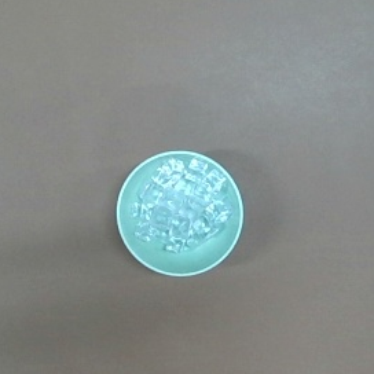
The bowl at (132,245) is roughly 137 millimetres across.
